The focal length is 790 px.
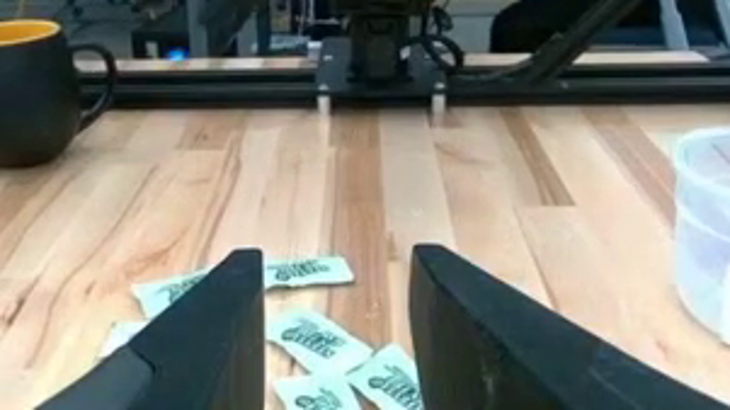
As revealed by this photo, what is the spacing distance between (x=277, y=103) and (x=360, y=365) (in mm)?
414

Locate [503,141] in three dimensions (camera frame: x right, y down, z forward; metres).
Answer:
(0.113, -0.054, 0.672)

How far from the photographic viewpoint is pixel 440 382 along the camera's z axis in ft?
0.31

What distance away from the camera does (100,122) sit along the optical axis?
2.353ft

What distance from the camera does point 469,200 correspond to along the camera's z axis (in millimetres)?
567

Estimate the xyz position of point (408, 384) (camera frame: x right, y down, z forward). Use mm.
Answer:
(19, 84, 381)

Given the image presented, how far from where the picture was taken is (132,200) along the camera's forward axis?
56.2 cm

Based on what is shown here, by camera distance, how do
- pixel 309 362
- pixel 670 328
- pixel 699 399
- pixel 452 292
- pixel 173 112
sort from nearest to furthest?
pixel 699 399 < pixel 452 292 < pixel 309 362 < pixel 670 328 < pixel 173 112

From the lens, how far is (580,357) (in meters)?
0.08

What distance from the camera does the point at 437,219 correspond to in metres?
0.54

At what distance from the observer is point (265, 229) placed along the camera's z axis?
52.5 centimetres

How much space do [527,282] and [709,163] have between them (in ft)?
0.38

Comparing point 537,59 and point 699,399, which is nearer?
point 699,399

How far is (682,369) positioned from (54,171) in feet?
1.53

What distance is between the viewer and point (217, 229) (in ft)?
1.72

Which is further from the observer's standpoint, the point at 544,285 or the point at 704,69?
the point at 704,69

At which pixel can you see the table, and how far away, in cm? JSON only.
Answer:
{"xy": [510, 212], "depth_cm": 55.2}

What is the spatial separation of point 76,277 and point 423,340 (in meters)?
0.41
